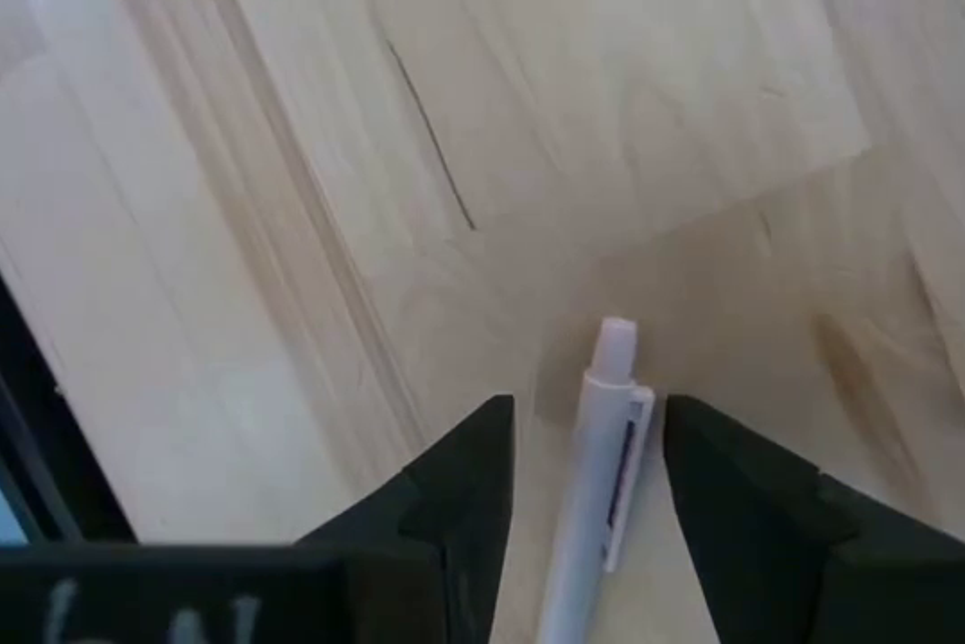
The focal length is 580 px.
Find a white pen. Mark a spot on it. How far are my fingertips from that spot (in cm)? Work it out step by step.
Where the fingertips would meet: at (595, 419), depth ~ 10.9 cm
White pen: at (605, 456), depth ~ 9.9 cm
Forward = object depth - fingertip depth = 9.9 - 10.9 = -1.0 cm
Right of the fingertips ~ 0.1 cm
Down from the fingertips ~ 0.5 cm
Distance = sqrt(forward**2 + right**2 + down**2) = sqrt((-1.0)**2 + 0.1**2 + 0.5**2) = 1.1 cm
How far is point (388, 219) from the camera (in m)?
0.10
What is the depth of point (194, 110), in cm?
10.4
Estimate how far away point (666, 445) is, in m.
0.10
